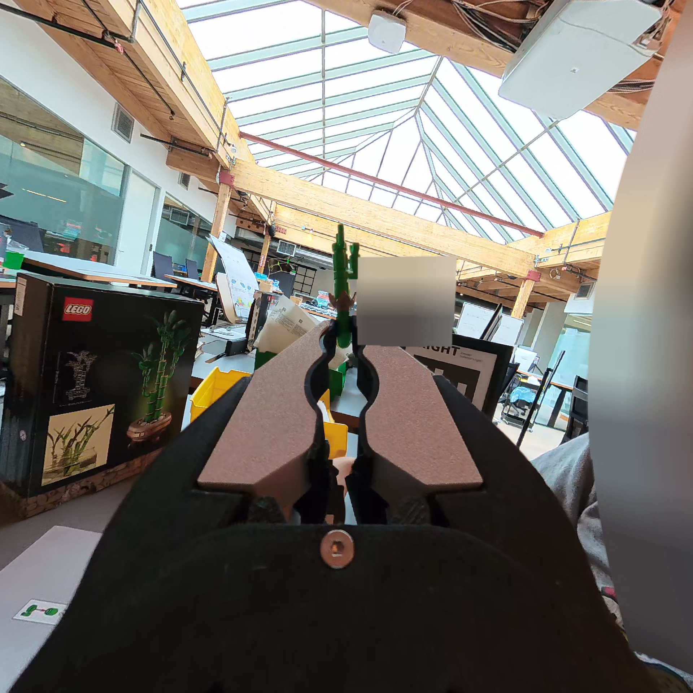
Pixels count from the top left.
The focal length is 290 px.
[request] camera to point (546, 40) longer than camera to point (247, 21)? Reply YES or NO.
[reply] NO
[request] Work out how far point (570, 52) is from the camera's viewpoint.
[reply] 1.50 m
[request] How far back from the lens is point (495, 352)?
[reply] 0.62 m
[request] Please tell me the depth of point (97, 272) as seen from the camera.
[reply] 2.12 m
[request] Find the distance between point (293, 451) and the camera.
[reply] 0.07 m
[request] Can you estimate how far point (570, 52) is from point (340, 494)?
[reply] 2.35 m
[request] So how far away from us is point (340, 494) in this picture?
[reply] 0.35 m
[request] Checking: how far is point (293, 451) from point (97, 272)?
[reply] 2.79 m
